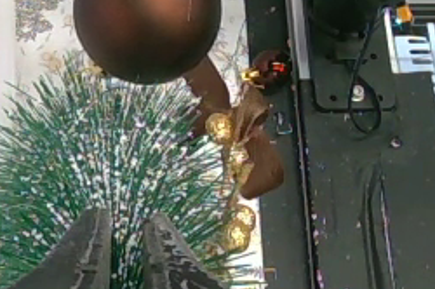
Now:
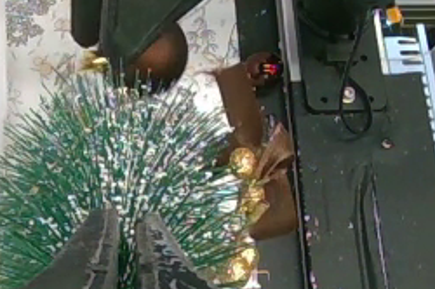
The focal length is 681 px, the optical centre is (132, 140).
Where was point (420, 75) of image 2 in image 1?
[429, 74]
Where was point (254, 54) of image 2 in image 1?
[264, 52]
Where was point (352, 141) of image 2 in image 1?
[361, 140]
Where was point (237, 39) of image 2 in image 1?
[246, 36]
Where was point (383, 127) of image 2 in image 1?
[392, 127]
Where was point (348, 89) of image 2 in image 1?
[357, 88]
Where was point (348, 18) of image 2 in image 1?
[359, 16]
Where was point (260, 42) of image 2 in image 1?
[269, 40]
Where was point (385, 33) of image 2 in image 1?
[395, 32]
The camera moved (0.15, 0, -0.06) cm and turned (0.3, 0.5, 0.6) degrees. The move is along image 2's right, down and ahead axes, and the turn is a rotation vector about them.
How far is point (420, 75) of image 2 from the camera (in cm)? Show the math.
Match in image 1: (429, 74)
Lens distortion: small
With the camera's turn undone = (429, 74) rotated by (-0.3, -0.5, -0.6) degrees = (421, 75)
Disparity in x = 421 - 420 = 1 px, too small to triangulate
Depth ≈ 60.3 cm
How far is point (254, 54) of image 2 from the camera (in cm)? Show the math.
Match in image 1: (264, 52)
Lens distortion: small
With the camera's turn undone = (264, 52) rotated by (-0.3, -0.5, -0.6) degrees = (257, 54)
Disparity in x = 257 - 254 = 3 px, too small to triangulate
Depth ≈ 61.2 cm
